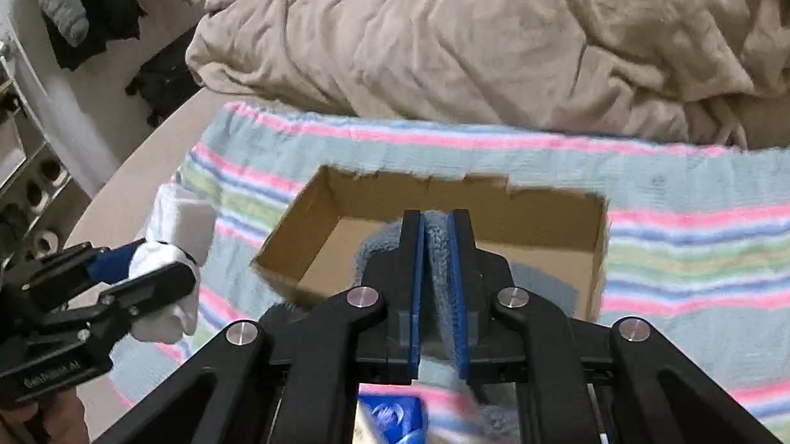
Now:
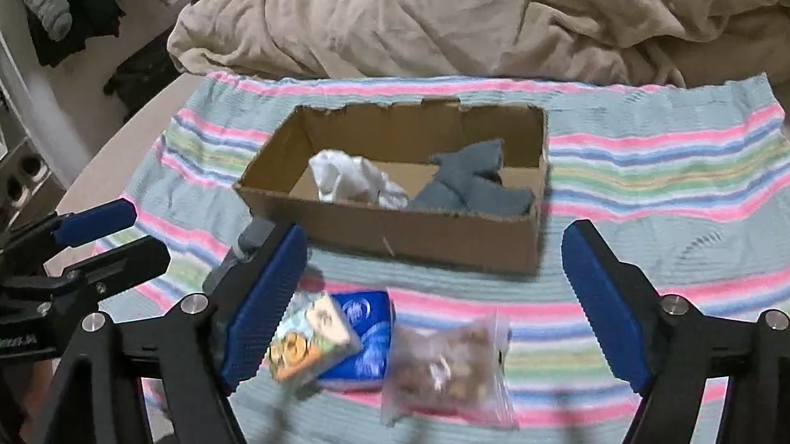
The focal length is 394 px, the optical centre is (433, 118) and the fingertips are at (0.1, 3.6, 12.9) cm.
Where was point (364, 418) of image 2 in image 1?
out of view
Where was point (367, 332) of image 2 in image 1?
[399, 441]
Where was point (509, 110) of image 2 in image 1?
[563, 194]
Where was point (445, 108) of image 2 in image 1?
[491, 187]
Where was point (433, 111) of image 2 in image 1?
[478, 188]
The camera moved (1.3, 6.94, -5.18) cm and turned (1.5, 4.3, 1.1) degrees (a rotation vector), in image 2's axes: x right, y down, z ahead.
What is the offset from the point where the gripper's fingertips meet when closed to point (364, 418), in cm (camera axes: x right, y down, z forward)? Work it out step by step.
In image 1: out of view, so can't triangulate
Estimated depth ≈ 20.2 cm
Right of the camera ≈ -4.6 cm
Down from the camera ≈ 19.9 cm
Offset = (right, down, depth) - fingertips = (-4.6, 19.9, 20.2) - (0.1, 3.6, 12.9) = (-4.7, 16.3, 7.3) cm
Between the fingers? no
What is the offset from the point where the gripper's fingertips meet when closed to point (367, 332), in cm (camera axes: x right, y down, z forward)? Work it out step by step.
In image 1: (399, 441)
Lens distortion: too large to triangulate
Estimated depth ≈ 23.4 cm
Right of the camera ≈ -4.5 cm
Down from the camera ≈ 14.5 cm
Offset = (right, down, depth) - fingertips = (-4.5, 14.5, 23.4) - (0.1, 3.6, 12.9) = (-4.6, 10.9, 10.5) cm
Between the fingers? no
